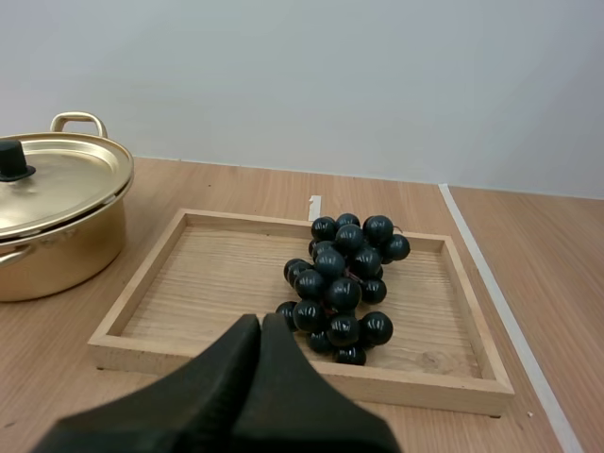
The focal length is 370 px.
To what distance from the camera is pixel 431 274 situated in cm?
32.1

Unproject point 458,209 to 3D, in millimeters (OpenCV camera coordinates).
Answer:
(183, -25, 432)

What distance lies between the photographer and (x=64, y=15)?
1.287 feet

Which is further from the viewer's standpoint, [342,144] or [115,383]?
[342,144]

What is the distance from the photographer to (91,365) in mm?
239

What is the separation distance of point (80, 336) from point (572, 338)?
0.369 m

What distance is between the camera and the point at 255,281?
30.0 centimetres

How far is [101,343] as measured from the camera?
0.226 m

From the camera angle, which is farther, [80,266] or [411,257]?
[411,257]

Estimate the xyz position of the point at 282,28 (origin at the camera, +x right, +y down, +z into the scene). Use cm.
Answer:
(-2.3, -21.4, 38.6)

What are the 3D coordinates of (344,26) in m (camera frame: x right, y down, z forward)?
(0.043, -0.214, 0.381)

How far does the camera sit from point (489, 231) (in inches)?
15.61

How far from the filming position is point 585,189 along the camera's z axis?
1.543 ft

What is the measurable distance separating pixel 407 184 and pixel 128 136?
1.205ft

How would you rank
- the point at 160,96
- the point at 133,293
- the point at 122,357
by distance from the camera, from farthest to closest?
the point at 160,96 > the point at 133,293 > the point at 122,357

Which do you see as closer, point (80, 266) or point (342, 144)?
point (80, 266)

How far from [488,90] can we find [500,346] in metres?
0.288

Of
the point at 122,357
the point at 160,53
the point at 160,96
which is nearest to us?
the point at 122,357

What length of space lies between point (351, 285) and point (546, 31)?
0.353 metres

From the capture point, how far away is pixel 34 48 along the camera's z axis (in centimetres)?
41.5

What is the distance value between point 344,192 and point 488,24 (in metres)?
0.230

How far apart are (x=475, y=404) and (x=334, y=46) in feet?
1.173

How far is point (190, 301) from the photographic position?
27.8 cm
